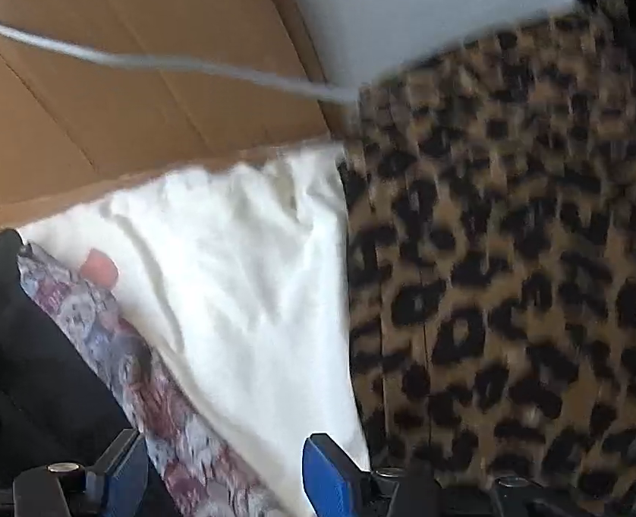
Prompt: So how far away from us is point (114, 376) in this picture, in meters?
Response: about 0.331 meters

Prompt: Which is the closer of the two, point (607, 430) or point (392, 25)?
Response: point (607, 430)

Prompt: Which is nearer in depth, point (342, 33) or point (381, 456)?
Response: point (381, 456)

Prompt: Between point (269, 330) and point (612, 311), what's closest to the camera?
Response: point (612, 311)

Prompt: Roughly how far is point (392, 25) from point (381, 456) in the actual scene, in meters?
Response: about 0.283 meters

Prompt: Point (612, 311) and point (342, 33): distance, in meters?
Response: about 0.262 meters

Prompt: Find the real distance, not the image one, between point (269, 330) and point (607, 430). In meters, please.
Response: about 0.203 meters

